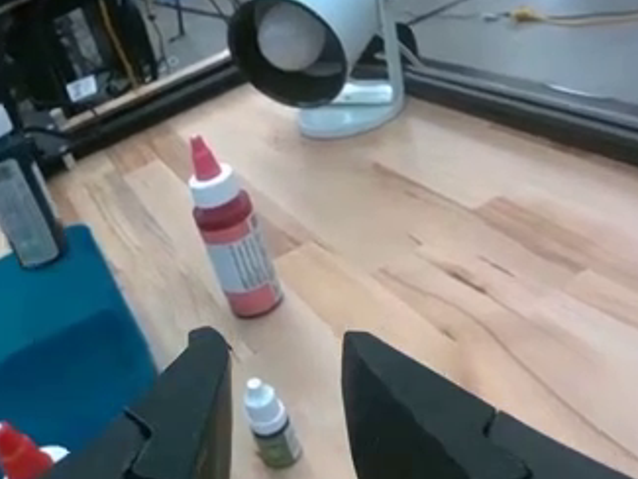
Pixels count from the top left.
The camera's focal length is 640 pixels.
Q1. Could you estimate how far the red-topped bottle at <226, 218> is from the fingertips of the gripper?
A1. 25.7 cm, roughly.

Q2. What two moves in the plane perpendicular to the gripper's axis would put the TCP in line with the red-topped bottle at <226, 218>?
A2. It's 1.1 cm to the left and 5.8 cm down in the gripper's frame.

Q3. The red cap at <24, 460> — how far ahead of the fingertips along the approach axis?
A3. It's 6.9 cm.

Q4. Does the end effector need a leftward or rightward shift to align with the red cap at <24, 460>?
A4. Left, no doubt.

